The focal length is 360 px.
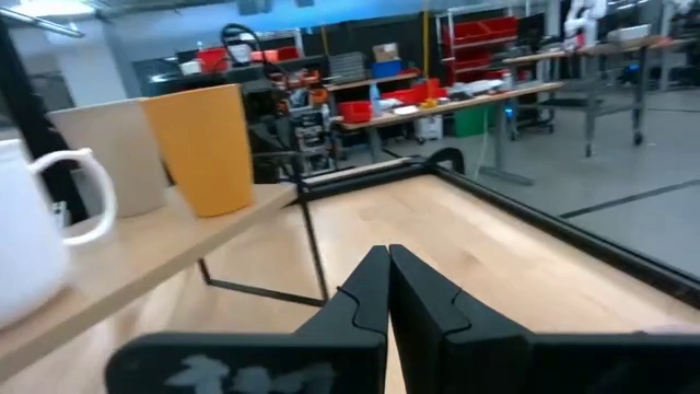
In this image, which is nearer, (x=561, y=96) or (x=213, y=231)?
(x=213, y=231)

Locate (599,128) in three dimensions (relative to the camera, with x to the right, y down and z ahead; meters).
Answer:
(2.811, -0.800, 3.964)

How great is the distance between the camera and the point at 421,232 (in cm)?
53.8

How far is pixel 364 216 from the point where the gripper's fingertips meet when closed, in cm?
52.8

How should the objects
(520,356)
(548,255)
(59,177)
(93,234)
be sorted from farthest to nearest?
(59,177) → (548,255) → (93,234) → (520,356)

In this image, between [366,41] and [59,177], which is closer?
[59,177]

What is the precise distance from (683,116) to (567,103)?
1625 millimetres

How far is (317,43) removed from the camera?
14.975ft

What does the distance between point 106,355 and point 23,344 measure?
25.3cm

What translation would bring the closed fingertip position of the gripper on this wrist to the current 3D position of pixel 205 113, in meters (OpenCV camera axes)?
(-0.122, -0.084, 0.159)

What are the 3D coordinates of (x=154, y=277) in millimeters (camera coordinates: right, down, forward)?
(-126, 50, 226)

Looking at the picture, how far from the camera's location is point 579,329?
1.017 ft

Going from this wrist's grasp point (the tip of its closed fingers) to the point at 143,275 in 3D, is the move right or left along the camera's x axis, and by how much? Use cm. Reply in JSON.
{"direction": "left", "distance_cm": 14.0}

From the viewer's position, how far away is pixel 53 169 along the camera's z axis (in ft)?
2.07

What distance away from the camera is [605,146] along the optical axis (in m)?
3.38

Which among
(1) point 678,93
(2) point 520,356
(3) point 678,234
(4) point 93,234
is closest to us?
(2) point 520,356

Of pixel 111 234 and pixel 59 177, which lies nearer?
pixel 111 234

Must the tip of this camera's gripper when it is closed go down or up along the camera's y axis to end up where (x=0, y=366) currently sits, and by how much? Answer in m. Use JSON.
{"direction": "down", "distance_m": 0.058}

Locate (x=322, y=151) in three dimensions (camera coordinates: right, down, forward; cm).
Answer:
(-19.5, -31.8, 236.4)

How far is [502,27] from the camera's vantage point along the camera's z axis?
4.55 m

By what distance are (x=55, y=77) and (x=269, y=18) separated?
8.826ft

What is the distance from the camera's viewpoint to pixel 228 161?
0.29 meters

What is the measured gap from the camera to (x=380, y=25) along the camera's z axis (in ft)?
15.31

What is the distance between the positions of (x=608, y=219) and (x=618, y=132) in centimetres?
223.0

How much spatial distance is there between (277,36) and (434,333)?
499.0 centimetres

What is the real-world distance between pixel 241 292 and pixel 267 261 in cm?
8.3

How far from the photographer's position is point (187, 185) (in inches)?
11.50
